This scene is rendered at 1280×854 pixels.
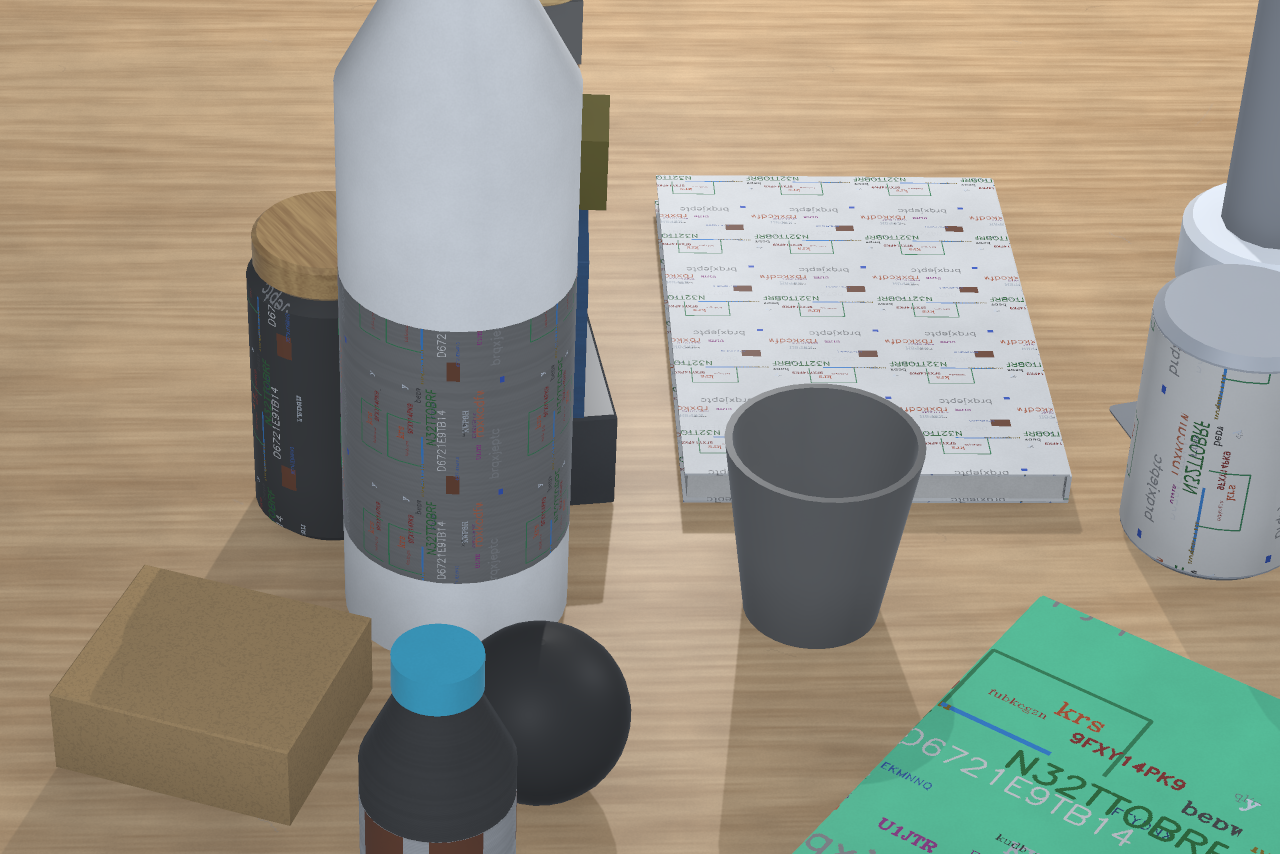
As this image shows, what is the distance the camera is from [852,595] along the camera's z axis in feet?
3.878

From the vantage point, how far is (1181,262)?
1.409 meters

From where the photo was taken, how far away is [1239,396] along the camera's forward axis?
1186 millimetres

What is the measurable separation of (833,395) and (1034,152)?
35.4 cm

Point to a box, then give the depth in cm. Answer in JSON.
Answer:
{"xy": [213, 694], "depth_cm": 111.0}

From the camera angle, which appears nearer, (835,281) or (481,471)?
(481,471)

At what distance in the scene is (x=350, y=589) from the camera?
1.196 metres

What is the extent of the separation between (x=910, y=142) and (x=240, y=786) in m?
0.567

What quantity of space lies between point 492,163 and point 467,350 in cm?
7.7

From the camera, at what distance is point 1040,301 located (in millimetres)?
1406

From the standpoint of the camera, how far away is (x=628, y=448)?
4.271 feet

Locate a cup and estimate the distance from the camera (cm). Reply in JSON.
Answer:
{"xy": [812, 542], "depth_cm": 115.8}

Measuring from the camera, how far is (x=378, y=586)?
1.175 meters

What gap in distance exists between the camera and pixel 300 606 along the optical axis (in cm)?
115.2

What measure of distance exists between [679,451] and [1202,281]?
23.2cm

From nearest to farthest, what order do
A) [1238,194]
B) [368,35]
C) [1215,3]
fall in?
1. [368,35]
2. [1238,194]
3. [1215,3]

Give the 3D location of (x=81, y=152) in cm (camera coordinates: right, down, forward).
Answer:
(-26.9, -13.2, 148.0)

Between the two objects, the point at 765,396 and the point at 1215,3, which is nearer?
the point at 765,396

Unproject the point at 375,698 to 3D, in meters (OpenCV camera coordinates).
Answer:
(-0.100, 0.103, 1.166)
